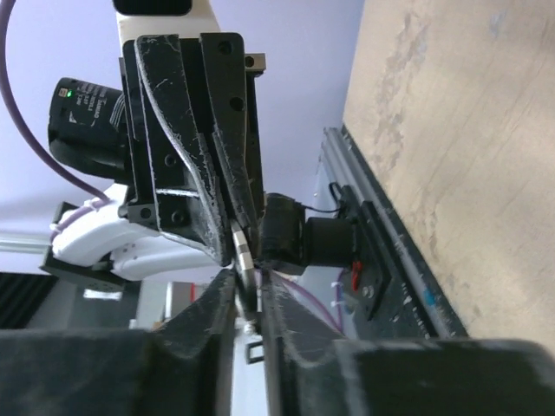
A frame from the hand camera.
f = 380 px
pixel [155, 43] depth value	7.0 inches
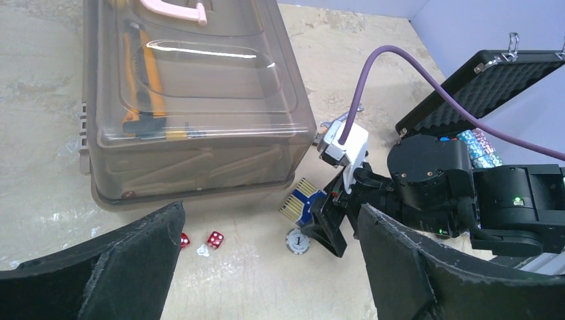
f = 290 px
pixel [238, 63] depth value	10.7 inches
